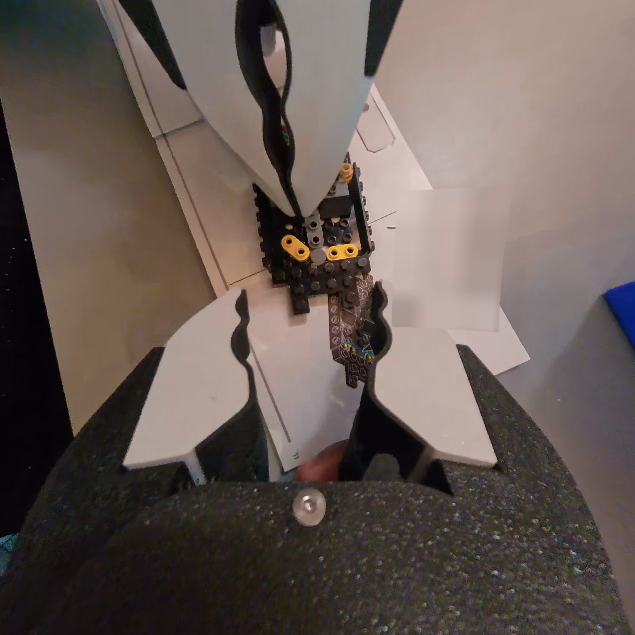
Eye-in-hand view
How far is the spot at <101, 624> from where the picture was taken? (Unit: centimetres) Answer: Roughly 3.9 cm from the viewpoint.
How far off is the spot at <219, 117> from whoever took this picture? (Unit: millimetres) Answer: The depth is 93 mm.
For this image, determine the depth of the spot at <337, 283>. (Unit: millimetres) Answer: That's 143 mm.
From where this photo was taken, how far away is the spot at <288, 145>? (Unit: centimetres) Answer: The depth is 11.2 cm.
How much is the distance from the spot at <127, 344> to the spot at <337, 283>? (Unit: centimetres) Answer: About 11.3 cm.
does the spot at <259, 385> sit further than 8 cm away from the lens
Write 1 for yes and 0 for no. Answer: 1
